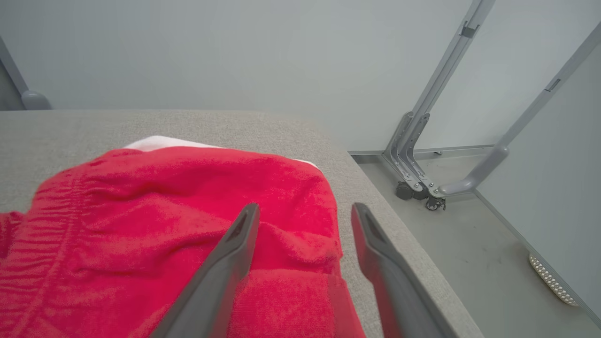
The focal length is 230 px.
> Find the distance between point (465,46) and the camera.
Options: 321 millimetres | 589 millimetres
589 millimetres
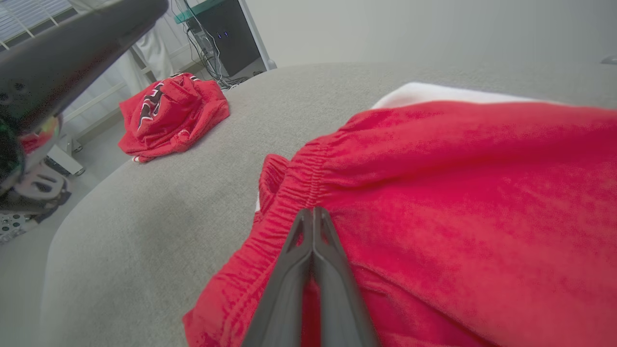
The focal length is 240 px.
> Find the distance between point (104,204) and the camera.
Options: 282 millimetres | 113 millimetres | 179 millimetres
282 millimetres
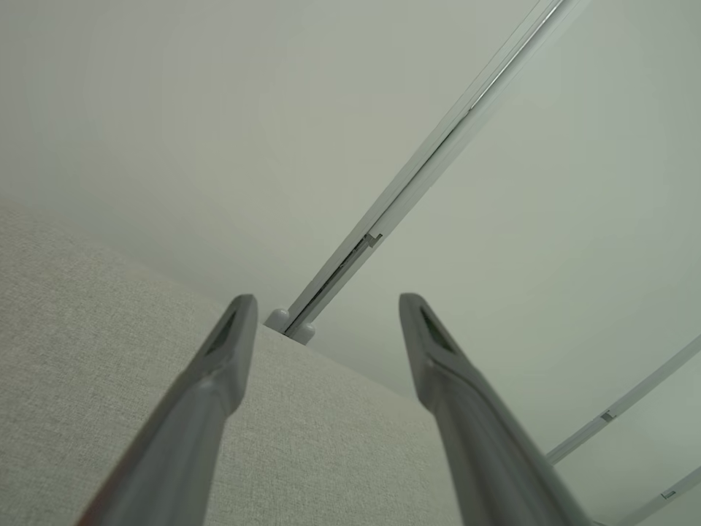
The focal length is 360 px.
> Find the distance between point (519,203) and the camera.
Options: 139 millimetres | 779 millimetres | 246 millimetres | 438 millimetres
779 millimetres
